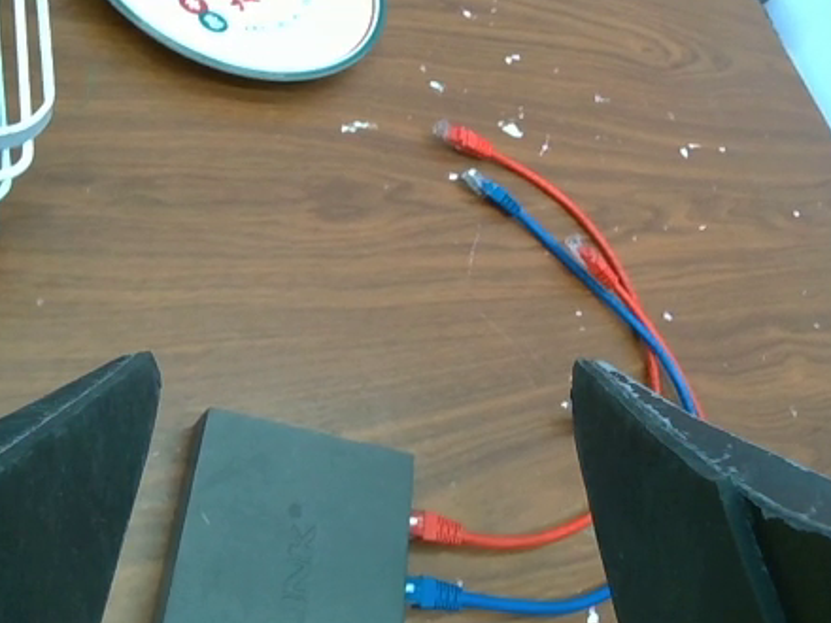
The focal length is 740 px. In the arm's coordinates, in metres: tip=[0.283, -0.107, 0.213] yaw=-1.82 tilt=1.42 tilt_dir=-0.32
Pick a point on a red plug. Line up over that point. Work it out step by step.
Red plug: at (456, 134)
Going straight down, the gripper lands at: (181, 538)
Offset right in the image ≈ 0.140 m
Offset up in the image ≈ 0.268 m
Image right, in the arm's axes = (cos(yaw), sin(yaw)) = (cos(-1.82), sin(-1.82)) = (-0.247, -0.969)
Image up, in the arm's axes = (-sin(yaw), cos(yaw)) = (0.969, -0.247)
Move = offset right × image right + offset up × image up = 0.140 × (-0.247, -0.969) + 0.268 × (0.969, -0.247) = (0.225, -0.202) m
New position = tip + move = (0.283, -0.107) + (0.225, -0.202) = (0.508, -0.309) m
Length of the move = √(0.225² + (-0.202)²) = 0.302 m
Lined up already (within 0.02 m)? 0.302 ≥ 0.02, so no
